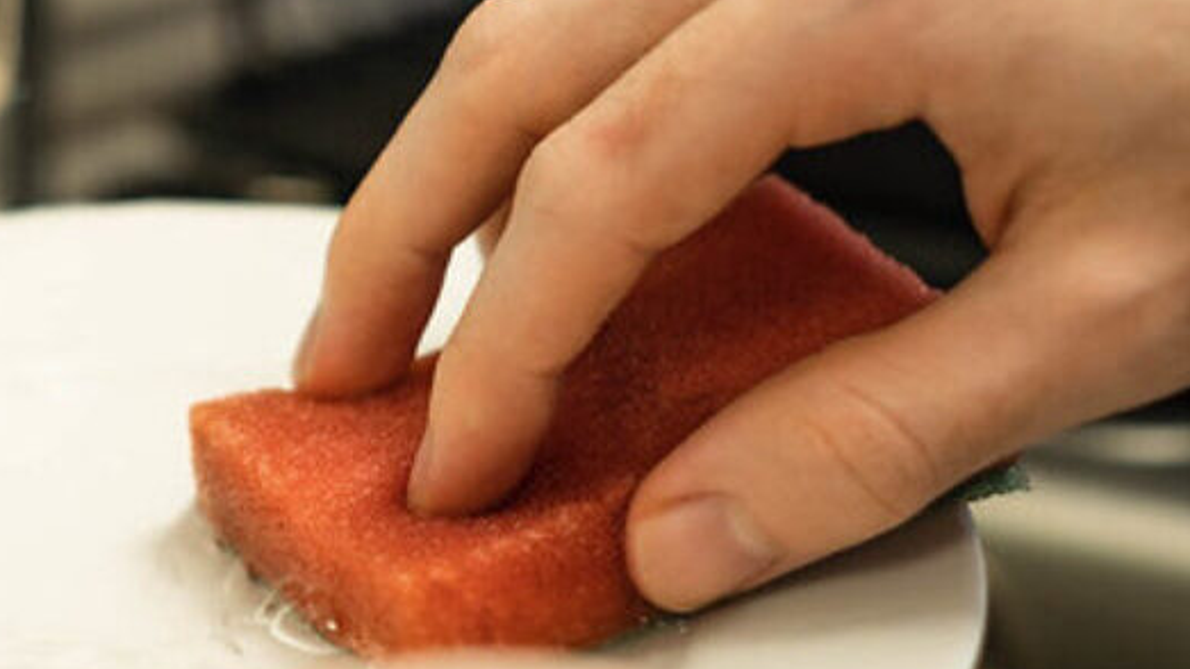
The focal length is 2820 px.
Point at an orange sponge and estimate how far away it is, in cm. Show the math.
Pixel: (588, 453)
Endpoints: (274, 583), (895, 262)
Apparent size = sqrt((895 - 274)^2 + (583 - 262)^2) = 699 px
Actual size: about 8.8 cm
Depth = focal length * actual size / apparent size = 2820 * 8.8 / 699 = 35.5 cm
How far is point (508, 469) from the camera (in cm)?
34.4
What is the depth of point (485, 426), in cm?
33.7
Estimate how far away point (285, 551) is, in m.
0.35
